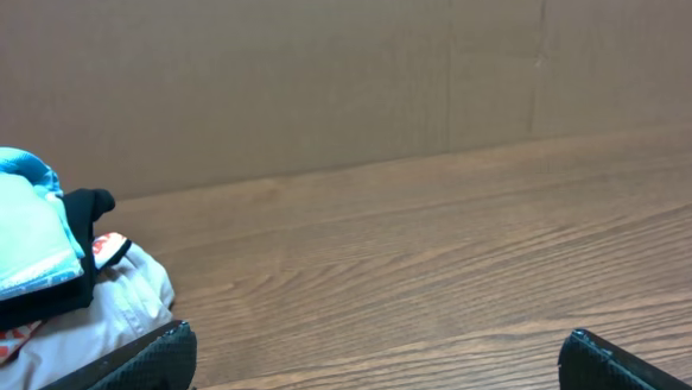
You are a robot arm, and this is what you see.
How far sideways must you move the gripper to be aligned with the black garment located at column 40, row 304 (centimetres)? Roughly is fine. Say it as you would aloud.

Left twenty-one centimetres

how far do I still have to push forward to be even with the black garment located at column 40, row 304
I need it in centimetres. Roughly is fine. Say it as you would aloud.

Eleven centimetres

